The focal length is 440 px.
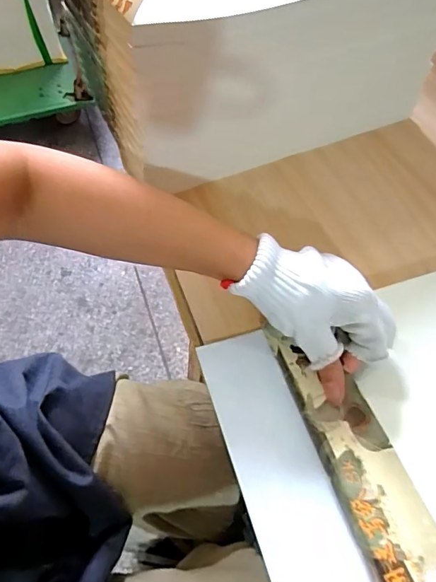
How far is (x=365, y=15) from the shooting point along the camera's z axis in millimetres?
402

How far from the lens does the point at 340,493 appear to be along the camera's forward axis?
34.0 centimetres

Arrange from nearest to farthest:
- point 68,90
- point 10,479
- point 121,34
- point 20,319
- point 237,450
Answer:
point 121,34, point 237,450, point 10,479, point 20,319, point 68,90

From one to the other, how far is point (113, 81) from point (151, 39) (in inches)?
3.59

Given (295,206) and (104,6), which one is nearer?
(104,6)

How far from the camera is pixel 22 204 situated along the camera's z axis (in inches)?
12.55

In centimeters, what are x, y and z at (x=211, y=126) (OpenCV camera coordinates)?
(-0.7, -16.3, 41.2)

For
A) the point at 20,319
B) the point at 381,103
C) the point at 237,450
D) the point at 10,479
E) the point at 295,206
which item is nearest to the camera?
the point at 237,450

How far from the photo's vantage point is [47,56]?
1.511 m

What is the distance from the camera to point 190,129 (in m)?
0.402

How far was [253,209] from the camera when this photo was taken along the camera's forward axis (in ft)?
1.577

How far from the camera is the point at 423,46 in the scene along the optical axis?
18.71 inches

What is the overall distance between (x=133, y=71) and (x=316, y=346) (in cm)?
25.8

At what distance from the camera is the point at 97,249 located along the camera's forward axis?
364 mm

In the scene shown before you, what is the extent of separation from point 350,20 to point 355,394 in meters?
0.330

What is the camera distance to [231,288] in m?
0.352

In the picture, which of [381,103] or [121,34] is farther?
[381,103]

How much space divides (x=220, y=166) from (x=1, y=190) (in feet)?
0.809

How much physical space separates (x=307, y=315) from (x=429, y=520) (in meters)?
0.140

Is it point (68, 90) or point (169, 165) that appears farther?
point (68, 90)

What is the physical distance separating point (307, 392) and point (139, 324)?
96.2cm

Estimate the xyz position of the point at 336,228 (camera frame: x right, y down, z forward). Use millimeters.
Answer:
(123, -69, 469)

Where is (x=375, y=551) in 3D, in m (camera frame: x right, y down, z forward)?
(0.096, 0.156, 0.324)
